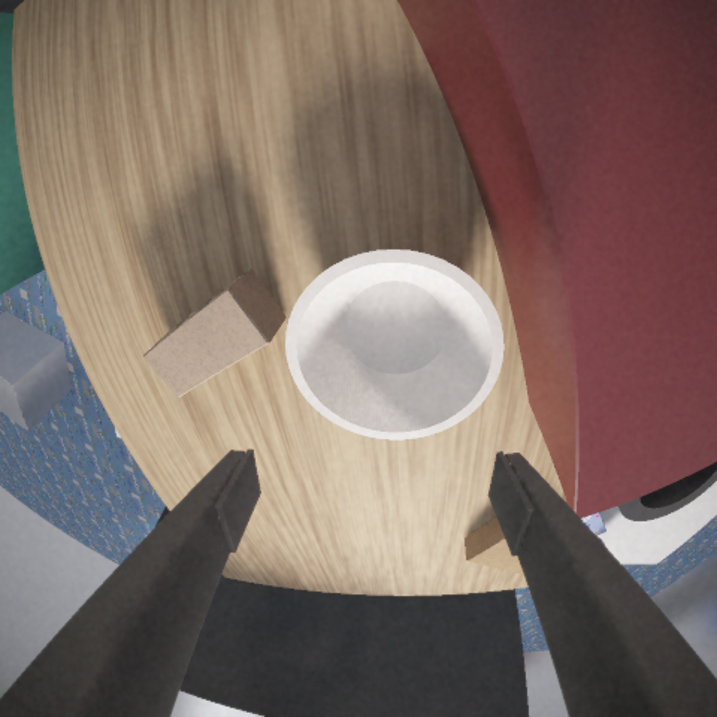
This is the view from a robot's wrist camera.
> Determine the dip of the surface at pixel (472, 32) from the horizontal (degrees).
90
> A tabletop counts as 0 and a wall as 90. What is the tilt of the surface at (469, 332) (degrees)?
56
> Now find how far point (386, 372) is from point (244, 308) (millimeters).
76
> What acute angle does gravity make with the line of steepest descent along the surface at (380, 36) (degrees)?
90
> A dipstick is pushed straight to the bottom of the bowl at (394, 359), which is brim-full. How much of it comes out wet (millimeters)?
26
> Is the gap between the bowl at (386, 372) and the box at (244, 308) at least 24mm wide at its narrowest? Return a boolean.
false
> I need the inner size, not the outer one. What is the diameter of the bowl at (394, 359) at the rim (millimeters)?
81
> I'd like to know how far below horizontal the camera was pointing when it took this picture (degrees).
58
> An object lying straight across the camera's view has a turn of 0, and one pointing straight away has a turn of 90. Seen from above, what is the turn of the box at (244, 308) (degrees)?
32
